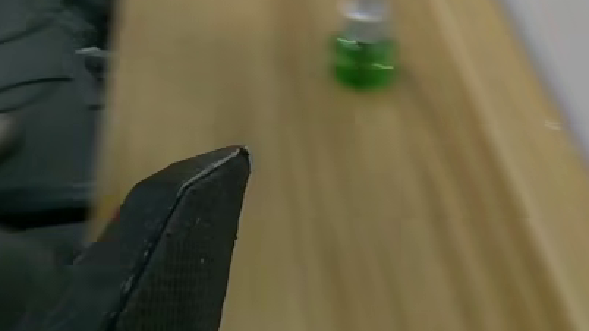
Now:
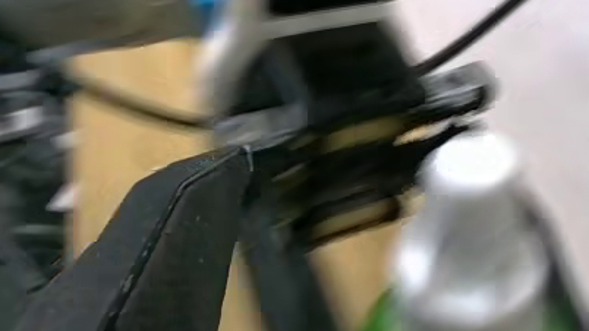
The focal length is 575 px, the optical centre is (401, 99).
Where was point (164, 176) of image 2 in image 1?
on the gripper
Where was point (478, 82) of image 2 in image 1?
moved
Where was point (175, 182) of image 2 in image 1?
on the gripper
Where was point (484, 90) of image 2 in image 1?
moved
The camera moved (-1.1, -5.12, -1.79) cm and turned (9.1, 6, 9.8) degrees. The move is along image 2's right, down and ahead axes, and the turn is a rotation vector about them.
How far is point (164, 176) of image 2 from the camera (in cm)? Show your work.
Same point in image 1: it moves with the camera, so can't triangulate
Estimated depth ~ 8.1 cm
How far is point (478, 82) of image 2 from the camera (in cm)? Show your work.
Same point in image 1: it moved, so can't triangulate
Estimated depth ~ 17.3 cm
